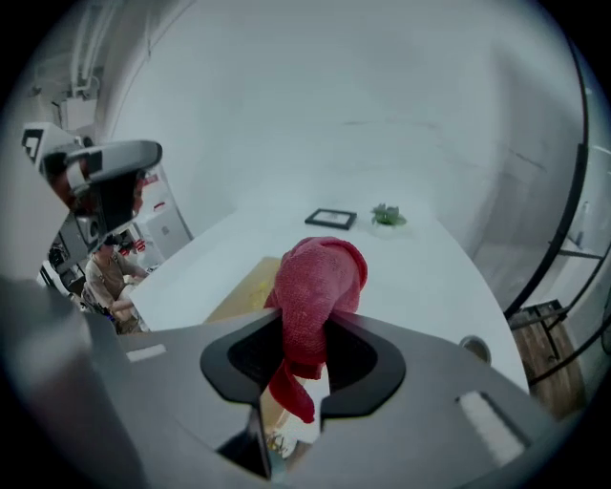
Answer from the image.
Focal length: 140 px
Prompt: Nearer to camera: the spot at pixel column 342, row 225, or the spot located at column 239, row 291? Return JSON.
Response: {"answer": "spot located at column 239, row 291"}

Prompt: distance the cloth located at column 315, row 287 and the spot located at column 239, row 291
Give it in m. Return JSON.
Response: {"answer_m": 0.180}

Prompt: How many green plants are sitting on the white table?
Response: There is one green plant on the table.

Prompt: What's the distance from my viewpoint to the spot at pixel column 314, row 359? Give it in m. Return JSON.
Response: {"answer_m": 0.080}

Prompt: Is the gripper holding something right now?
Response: Yes, the gripper is holding a red cloth.

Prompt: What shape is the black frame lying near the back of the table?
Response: The black frame is rectangular.

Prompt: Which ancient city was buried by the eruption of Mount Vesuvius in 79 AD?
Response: Pompeii

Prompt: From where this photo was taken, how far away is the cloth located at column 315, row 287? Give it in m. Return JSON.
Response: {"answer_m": 0.088}

